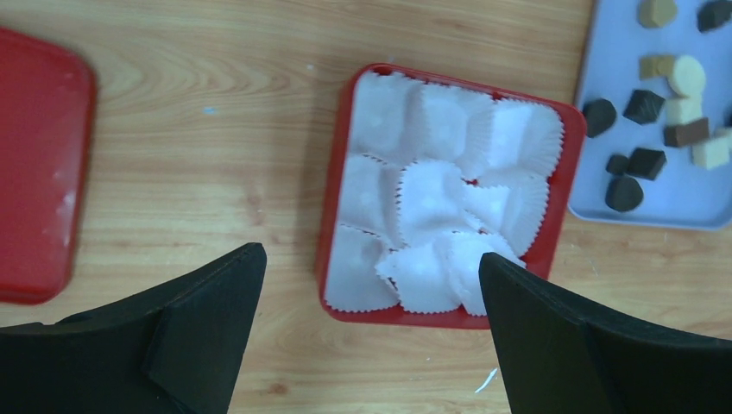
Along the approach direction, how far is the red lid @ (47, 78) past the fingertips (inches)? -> It's 5.7 in.
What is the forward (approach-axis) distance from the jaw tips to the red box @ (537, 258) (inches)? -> Around 3.7 in to go.
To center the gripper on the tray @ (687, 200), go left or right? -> I'm going with right.
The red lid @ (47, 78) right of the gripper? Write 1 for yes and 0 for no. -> 0
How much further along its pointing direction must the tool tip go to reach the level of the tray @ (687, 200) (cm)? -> Close to 17.9 cm.
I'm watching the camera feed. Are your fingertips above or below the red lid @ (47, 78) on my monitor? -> The fingertips appear below the red lid @ (47, 78) in the image.
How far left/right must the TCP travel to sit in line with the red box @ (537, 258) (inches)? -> 5.5 in to the right, roughly.
